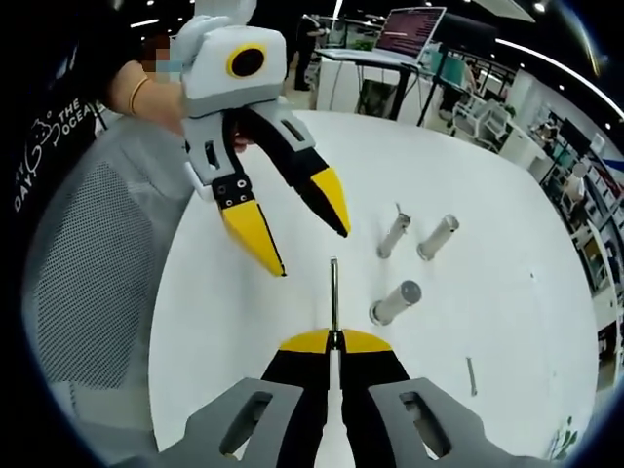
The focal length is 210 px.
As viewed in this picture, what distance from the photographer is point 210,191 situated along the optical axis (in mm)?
106

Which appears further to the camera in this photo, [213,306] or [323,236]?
[323,236]

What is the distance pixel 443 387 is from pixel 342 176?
1.020 ft

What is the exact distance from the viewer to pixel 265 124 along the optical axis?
5.31 inches

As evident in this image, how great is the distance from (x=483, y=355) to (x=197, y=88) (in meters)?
0.37

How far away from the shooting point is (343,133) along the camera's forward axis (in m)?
0.40

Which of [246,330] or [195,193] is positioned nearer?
[246,330]

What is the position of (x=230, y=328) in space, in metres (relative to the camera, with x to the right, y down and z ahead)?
(-0.089, 0.085, 0.167)

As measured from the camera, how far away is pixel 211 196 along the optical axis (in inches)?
4.23

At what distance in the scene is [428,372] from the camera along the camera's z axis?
15.7 centimetres

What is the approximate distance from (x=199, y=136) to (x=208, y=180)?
1.50 inches

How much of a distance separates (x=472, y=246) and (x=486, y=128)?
152.62 inches

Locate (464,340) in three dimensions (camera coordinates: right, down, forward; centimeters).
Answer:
(16.0, 11.8, 17.7)

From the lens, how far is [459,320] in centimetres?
19.1

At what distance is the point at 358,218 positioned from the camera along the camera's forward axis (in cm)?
26.0

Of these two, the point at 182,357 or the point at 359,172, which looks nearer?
the point at 182,357

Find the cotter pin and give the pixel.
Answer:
[333, 287]

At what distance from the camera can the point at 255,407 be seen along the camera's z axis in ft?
0.14
